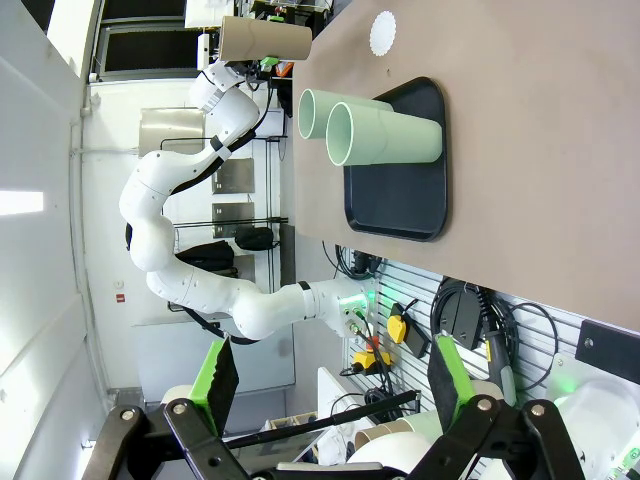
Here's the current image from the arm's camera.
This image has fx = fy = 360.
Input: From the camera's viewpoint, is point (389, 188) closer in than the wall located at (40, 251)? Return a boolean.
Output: true
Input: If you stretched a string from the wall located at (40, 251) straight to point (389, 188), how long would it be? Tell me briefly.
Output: Best guess: 344.4 cm.
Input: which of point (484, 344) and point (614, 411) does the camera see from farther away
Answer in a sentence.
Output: Point (484, 344) is farther.
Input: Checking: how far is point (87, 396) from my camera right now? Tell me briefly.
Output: Maybe 346.1 cm.
